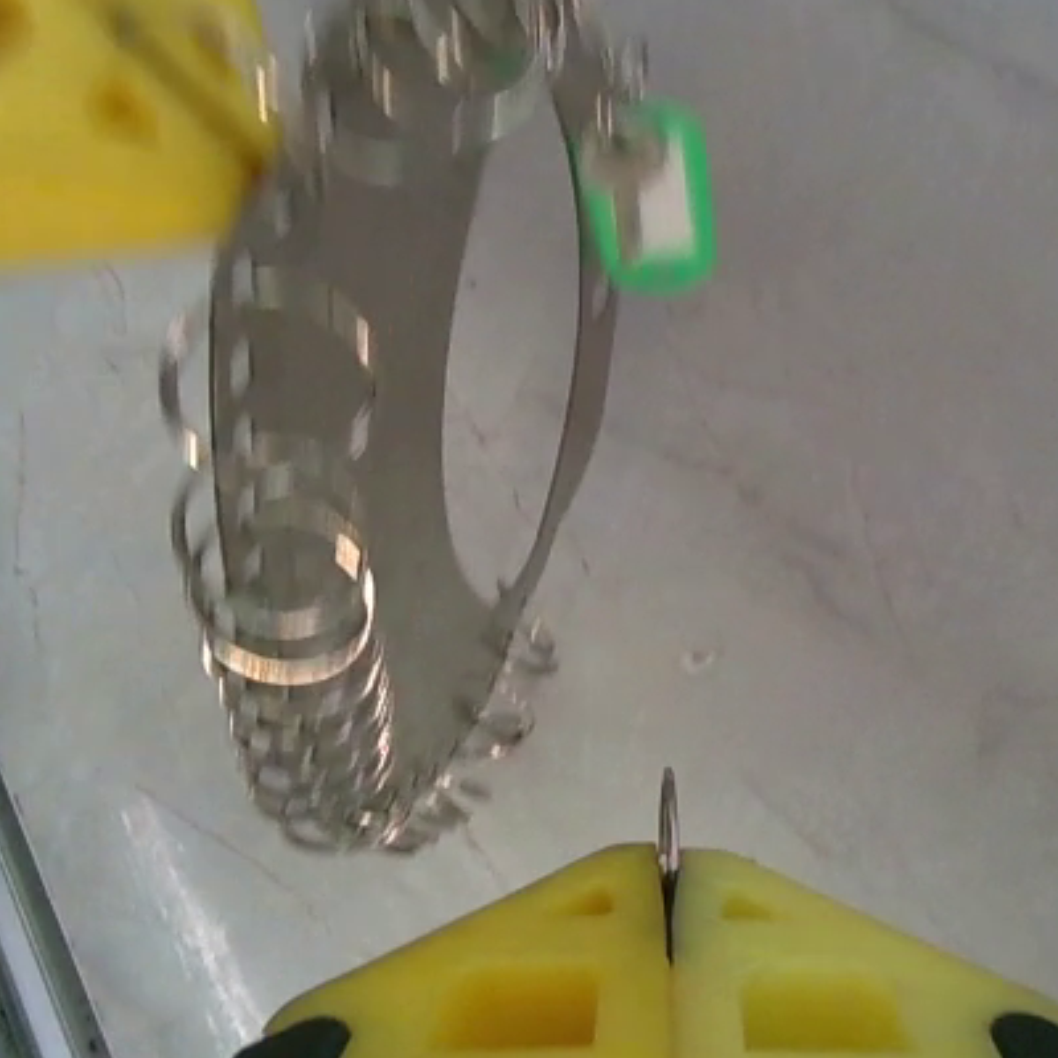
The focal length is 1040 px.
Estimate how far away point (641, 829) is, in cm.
24.8
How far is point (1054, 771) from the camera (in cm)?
24.7
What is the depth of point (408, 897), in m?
0.244
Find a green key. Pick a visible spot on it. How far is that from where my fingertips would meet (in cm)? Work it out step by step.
Where the fingertips would meet: pixel (668, 908), depth ≈ 9.3 cm
Green key: pixel (644, 197), depth ≈ 13.9 cm
Ahead = object depth − fingertip depth = 13.9 − 9.3 = 4.6 cm
Right of the fingertips ≈ -0.3 cm
Down from the fingertips ≈ -7.8 cm
Straight-line distance = √(ahead² + right² + down²) = √(4.6² + (-0.3)² + (-7.8)²) = 9.1 cm
